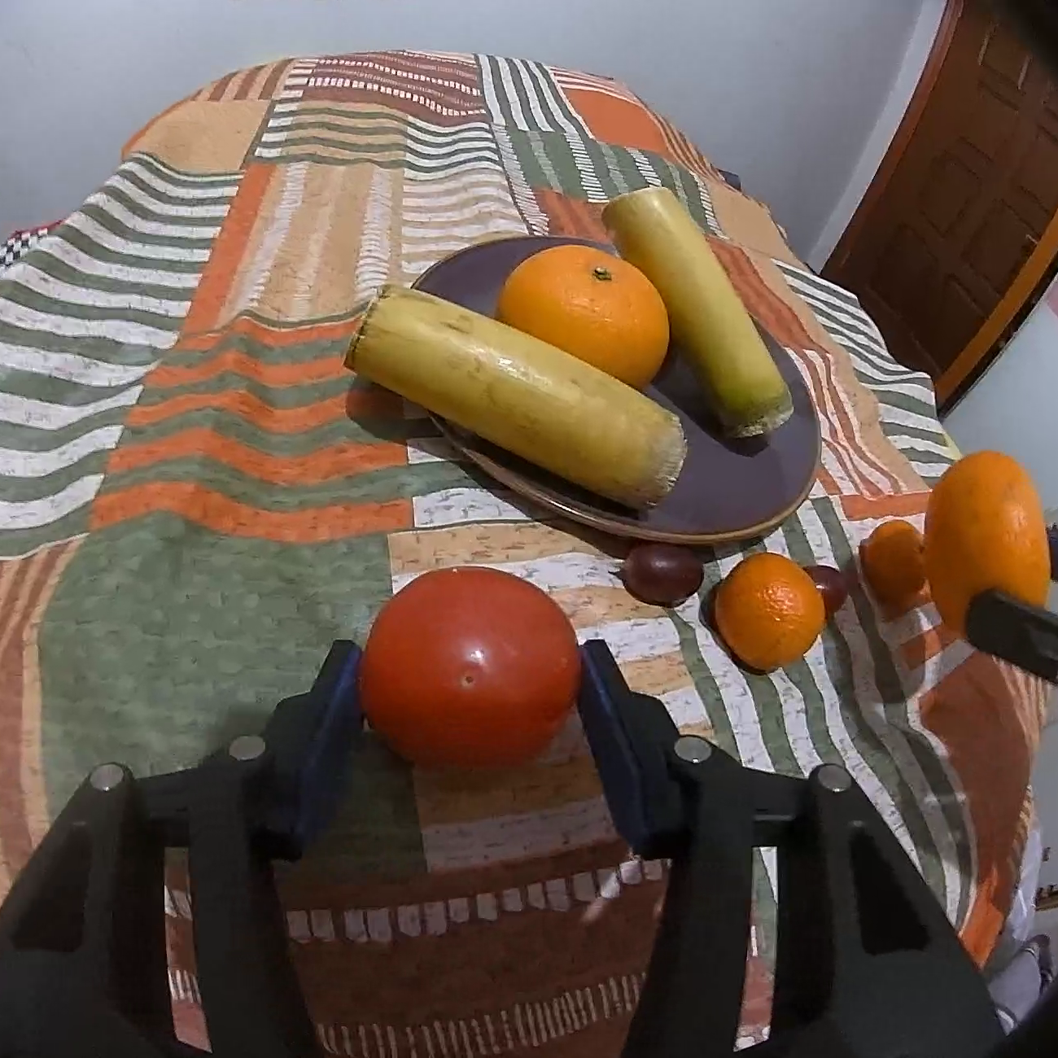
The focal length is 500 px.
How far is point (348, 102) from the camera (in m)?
0.307
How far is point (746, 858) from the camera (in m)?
0.050
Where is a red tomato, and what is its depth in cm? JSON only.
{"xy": [469, 692], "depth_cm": 9.3}
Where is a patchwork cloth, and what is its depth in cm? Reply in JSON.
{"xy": [163, 456], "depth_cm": 14.8}
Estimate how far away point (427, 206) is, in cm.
27.4
